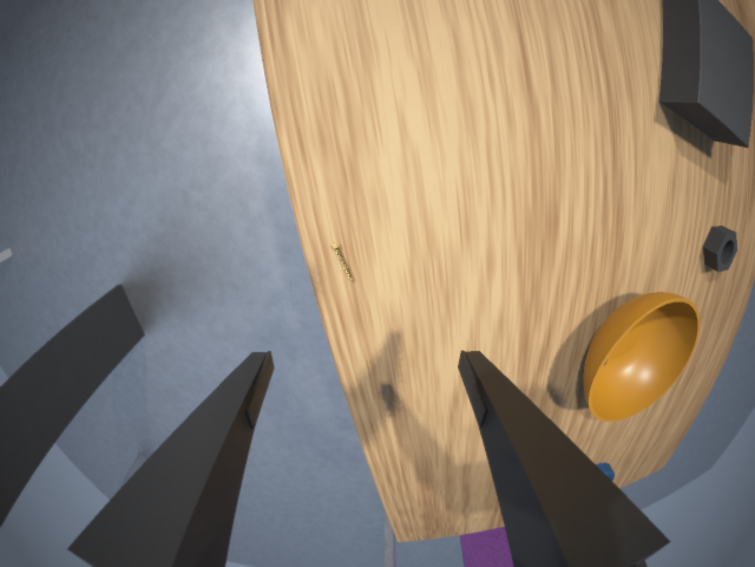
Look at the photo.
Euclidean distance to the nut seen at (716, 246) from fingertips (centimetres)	32.3
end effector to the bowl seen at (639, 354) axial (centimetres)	7.3
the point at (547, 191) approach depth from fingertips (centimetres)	8.7
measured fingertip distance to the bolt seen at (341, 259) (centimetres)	9.1
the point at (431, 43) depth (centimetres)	15.0
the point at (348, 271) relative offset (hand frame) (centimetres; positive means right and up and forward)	[-1.1, 0.1, 9.0]
